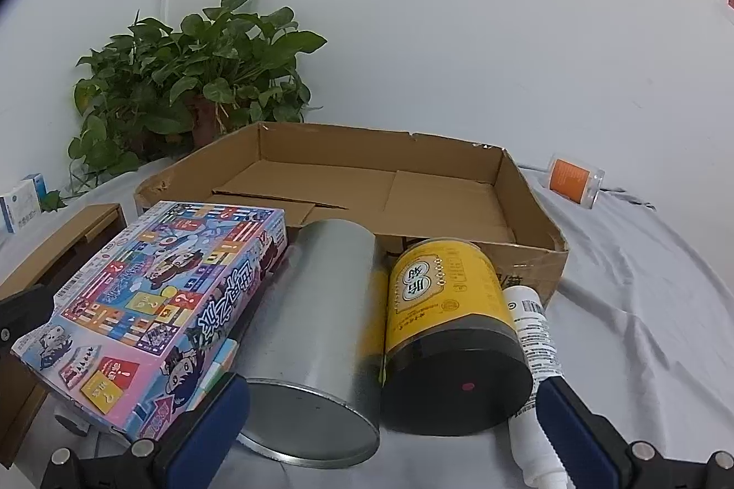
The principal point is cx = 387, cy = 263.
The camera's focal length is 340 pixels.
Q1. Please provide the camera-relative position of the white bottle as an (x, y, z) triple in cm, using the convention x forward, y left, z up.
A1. [15.4, -7.8, -9.8]

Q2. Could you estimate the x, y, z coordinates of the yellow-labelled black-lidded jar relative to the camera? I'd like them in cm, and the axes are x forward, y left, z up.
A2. [15.9, -3.3, -4.9]

